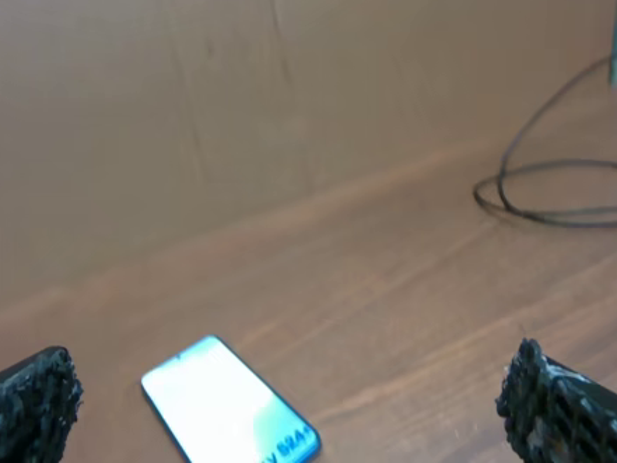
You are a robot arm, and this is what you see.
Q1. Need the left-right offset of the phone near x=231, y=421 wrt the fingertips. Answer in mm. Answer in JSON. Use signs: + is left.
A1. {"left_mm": 46}

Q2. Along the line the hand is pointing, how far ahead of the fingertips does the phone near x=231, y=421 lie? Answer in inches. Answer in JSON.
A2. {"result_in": 5.7}

